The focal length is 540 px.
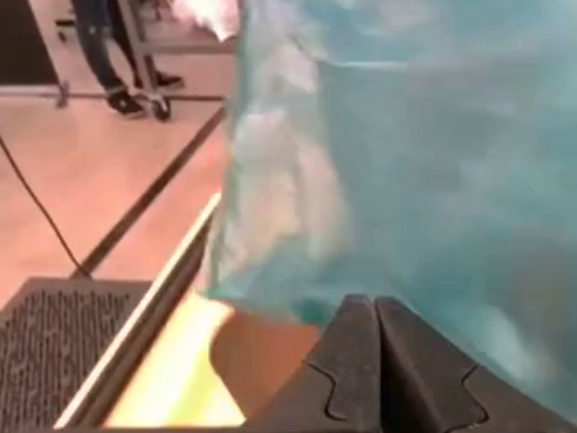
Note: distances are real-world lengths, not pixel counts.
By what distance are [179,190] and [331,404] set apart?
2285mm

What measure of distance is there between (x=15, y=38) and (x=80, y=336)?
9.270 feet

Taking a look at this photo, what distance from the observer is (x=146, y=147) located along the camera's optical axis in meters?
2.646

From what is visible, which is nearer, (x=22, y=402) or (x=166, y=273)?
(x=166, y=273)

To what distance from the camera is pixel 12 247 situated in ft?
6.902

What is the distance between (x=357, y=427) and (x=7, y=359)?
0.893 meters

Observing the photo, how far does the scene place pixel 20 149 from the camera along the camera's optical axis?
279.9 cm

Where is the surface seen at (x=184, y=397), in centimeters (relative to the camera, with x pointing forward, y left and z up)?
(48.4, 9.3, -16.3)

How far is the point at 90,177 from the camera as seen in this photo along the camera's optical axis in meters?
2.479

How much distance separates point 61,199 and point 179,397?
2.073 m

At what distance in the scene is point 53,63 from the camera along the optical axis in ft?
10.651

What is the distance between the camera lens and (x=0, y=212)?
2328mm

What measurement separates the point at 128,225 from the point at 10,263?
16.85 inches

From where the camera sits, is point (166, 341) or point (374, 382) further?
point (166, 341)

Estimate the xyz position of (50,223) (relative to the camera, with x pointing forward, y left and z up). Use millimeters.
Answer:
(2209, 943, -32)

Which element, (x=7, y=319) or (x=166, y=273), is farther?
(x=7, y=319)

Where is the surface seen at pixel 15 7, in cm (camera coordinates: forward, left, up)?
(301.6, 145.9, 112.3)

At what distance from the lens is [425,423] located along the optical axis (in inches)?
2.56

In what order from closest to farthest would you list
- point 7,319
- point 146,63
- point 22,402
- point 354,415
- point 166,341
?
point 354,415 < point 166,341 < point 22,402 < point 7,319 < point 146,63

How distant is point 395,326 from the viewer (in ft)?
0.284

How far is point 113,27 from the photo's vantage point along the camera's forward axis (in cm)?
273.4

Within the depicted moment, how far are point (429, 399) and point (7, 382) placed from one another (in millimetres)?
858

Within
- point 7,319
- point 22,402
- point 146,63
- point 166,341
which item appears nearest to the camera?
point 166,341
